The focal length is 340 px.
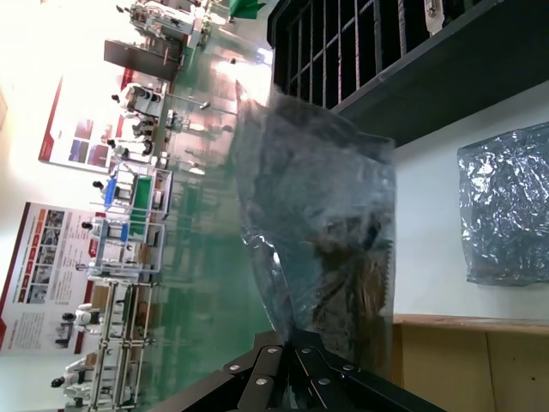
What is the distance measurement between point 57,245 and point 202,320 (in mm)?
4091

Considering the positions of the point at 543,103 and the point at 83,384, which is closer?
the point at 543,103

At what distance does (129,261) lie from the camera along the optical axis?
625.8 centimetres

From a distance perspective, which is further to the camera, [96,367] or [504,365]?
[96,367]

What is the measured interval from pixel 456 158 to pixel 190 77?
22.328 ft

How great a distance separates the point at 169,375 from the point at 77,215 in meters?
3.716

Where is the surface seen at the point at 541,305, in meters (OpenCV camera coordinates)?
(0.270, 0.102, 0.333)

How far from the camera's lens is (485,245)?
1.248 feet

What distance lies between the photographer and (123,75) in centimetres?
727.1

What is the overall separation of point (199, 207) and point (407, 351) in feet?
15.274

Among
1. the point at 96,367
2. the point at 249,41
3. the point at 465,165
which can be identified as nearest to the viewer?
the point at 465,165

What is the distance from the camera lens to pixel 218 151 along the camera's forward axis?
14.816 feet

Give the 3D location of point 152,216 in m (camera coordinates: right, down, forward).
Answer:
(-2.287, 0.236, 6.408)

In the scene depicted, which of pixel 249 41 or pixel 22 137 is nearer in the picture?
pixel 249 41

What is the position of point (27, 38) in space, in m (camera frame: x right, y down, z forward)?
(-4.740, -3.220, 6.457)

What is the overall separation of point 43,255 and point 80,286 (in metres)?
0.881

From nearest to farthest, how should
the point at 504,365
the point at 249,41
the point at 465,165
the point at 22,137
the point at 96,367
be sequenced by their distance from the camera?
the point at 504,365 → the point at 465,165 → the point at 249,41 → the point at 96,367 → the point at 22,137

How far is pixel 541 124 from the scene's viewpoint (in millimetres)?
348

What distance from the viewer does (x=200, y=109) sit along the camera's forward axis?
222.71 inches

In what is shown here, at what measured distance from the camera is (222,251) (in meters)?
3.858

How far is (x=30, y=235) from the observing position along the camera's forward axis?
6.236m

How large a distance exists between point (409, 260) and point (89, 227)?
6.779m

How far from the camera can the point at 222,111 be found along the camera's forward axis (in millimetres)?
4533
